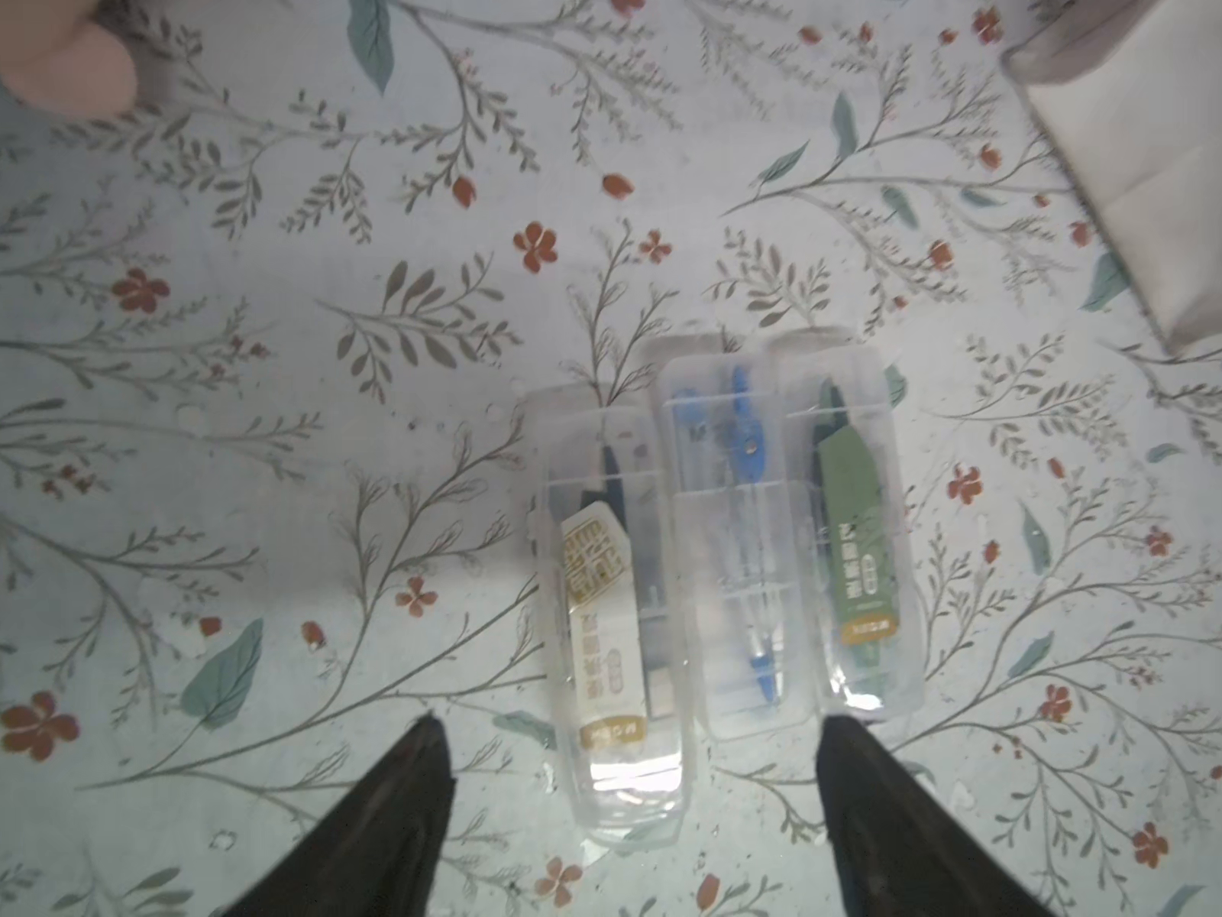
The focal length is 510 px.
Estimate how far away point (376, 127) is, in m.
0.18
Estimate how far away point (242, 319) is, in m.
0.17
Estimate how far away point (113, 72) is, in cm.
15.5
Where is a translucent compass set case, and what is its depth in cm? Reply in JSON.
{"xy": [727, 609], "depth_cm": 17.7}
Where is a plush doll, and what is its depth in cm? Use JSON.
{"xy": [60, 62], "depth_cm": 14.6}
